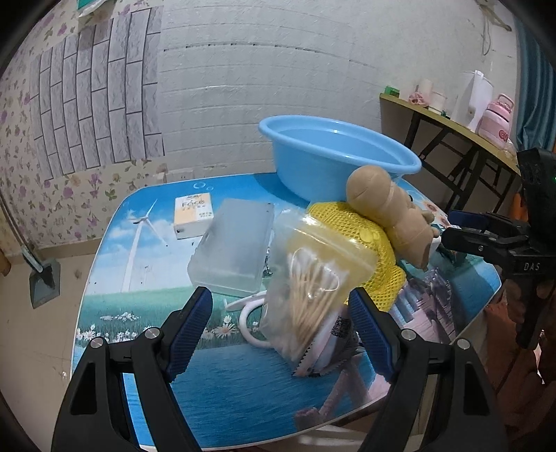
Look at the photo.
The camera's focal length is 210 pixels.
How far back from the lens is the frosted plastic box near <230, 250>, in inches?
7.1 inches

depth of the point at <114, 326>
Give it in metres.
0.133 metres

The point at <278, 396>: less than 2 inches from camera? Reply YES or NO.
NO

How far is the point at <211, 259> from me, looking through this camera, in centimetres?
17.0 centimetres

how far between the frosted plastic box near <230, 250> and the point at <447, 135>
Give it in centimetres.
123.0 centimetres

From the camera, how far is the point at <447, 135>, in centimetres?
77.8 centimetres

